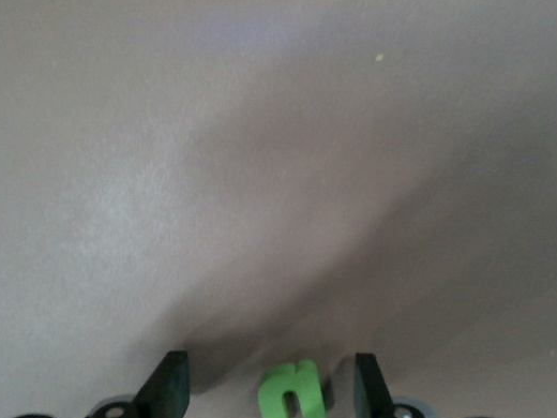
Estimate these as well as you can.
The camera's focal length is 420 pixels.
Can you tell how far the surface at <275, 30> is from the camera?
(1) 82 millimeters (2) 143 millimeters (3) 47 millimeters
2
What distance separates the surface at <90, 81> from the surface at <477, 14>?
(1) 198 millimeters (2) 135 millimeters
2
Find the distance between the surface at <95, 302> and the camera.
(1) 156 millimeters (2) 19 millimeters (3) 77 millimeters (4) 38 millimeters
1
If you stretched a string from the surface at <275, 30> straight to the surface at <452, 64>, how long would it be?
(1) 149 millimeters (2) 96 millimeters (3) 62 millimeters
3
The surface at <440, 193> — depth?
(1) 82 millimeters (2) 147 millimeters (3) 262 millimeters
2
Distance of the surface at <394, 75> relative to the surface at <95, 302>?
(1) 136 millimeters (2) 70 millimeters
1
